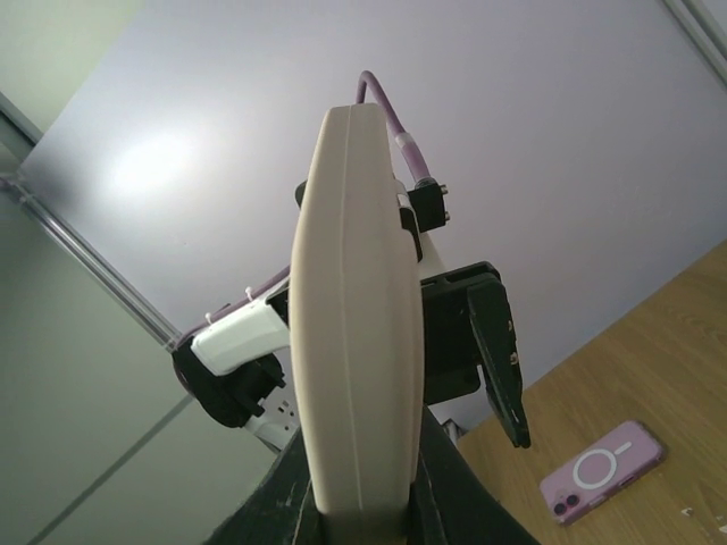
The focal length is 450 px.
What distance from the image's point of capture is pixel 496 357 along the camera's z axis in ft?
0.67

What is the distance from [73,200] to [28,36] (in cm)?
30.2

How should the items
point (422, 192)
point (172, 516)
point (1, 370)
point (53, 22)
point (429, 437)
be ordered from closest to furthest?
point (429, 437) → point (422, 192) → point (53, 22) → point (1, 370) → point (172, 516)

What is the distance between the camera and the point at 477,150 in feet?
2.47

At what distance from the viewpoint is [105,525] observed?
103.9 cm

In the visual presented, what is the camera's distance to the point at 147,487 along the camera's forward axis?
3.296ft

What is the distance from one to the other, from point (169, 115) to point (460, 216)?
1.791 feet

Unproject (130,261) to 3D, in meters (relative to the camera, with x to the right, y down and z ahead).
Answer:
(-0.458, -0.024, 0.860)

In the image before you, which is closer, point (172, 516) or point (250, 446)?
point (250, 446)

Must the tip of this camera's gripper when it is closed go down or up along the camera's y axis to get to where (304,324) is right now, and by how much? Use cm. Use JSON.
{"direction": "up", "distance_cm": 2.7}

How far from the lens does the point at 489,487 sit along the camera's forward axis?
658 millimetres

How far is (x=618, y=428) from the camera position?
55.2 cm

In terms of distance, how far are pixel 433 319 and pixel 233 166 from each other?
0.66 metres

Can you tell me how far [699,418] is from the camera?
0.49 meters

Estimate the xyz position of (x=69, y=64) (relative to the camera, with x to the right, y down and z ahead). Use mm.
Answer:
(-546, -389, 813)

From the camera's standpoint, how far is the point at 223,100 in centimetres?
77.0

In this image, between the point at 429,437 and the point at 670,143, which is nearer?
the point at 429,437

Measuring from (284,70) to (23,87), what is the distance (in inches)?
20.38

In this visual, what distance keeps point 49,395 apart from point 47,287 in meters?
0.25

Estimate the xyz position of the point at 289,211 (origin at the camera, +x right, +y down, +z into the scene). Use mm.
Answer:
(-138, -113, 806)

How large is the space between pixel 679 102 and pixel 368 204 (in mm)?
863

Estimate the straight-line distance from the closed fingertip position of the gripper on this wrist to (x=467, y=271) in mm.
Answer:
169

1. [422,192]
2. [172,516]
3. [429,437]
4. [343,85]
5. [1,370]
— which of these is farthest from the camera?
[172,516]

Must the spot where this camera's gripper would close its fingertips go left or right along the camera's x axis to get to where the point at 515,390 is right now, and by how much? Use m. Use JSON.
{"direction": "right", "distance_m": 0.064}

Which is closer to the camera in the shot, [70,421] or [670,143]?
[670,143]

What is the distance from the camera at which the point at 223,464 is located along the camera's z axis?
973 millimetres

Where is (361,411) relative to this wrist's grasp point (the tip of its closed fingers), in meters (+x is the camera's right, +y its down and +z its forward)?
(-0.001, -0.016, -0.042)
